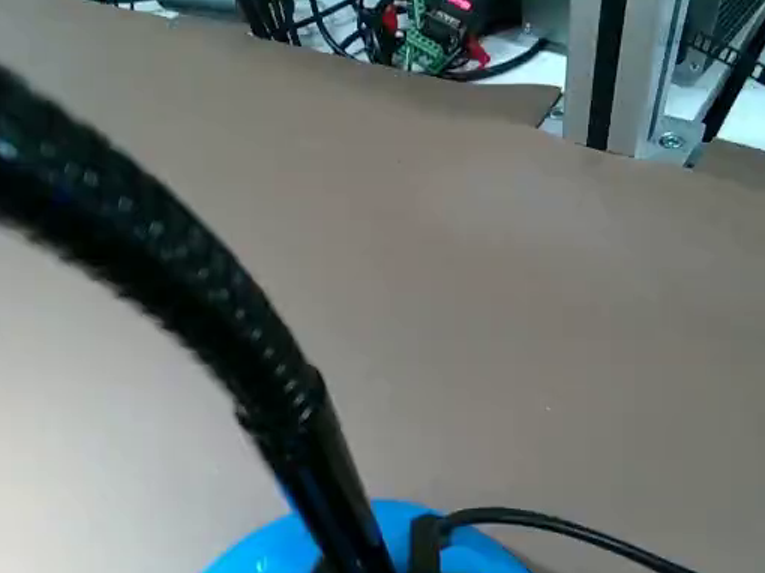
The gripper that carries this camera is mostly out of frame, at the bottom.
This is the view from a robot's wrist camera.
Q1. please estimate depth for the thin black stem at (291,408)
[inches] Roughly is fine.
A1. 3

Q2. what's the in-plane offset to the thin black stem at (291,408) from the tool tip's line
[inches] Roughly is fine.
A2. left 0, up 2

